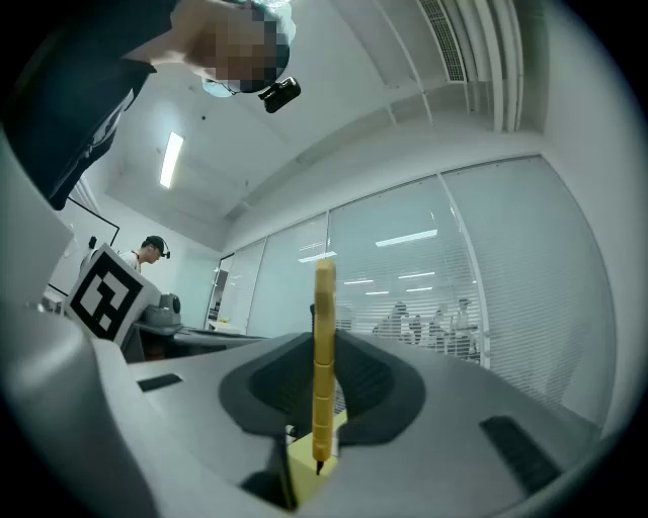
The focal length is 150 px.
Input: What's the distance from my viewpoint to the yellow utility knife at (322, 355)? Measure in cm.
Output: 9.6 centimetres
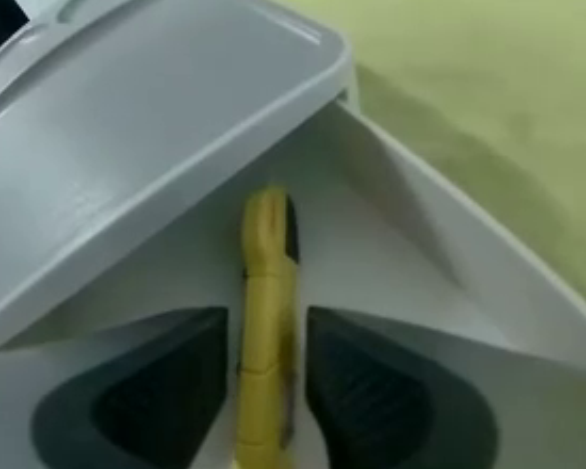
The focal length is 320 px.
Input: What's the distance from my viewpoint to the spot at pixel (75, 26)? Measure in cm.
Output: 13.9 centimetres
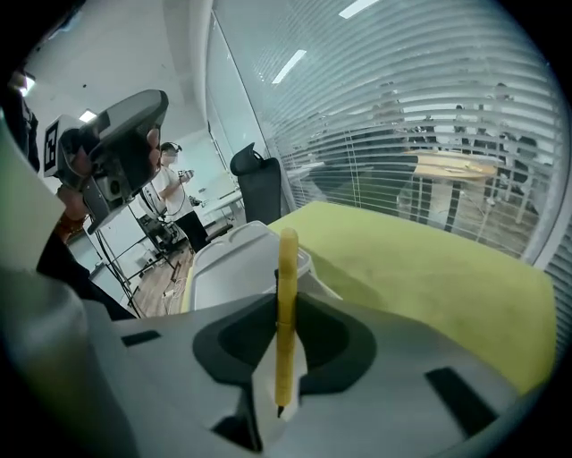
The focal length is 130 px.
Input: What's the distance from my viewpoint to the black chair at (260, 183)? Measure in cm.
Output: 80.1 centimetres
